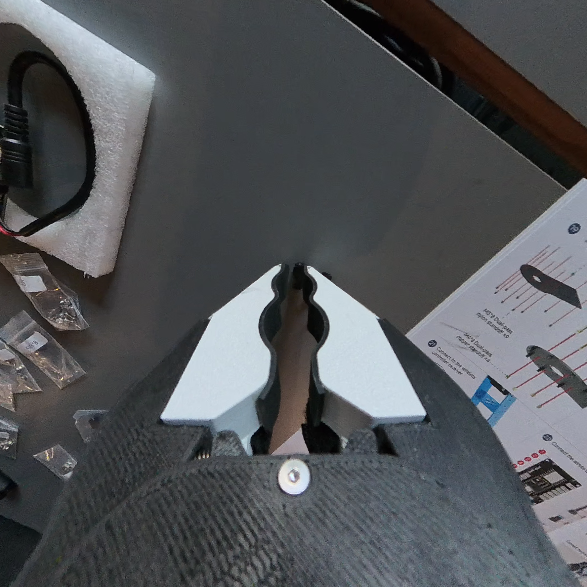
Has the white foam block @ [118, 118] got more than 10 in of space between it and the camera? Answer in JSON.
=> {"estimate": false}
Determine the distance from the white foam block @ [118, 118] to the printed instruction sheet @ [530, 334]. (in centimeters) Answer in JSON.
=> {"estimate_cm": 24}
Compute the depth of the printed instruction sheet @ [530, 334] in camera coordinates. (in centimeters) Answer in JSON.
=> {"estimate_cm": 15}
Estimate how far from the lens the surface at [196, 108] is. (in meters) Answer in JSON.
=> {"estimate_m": 0.13}
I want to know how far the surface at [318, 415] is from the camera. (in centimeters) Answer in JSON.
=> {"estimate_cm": 8}
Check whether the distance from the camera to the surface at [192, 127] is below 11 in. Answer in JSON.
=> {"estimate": true}
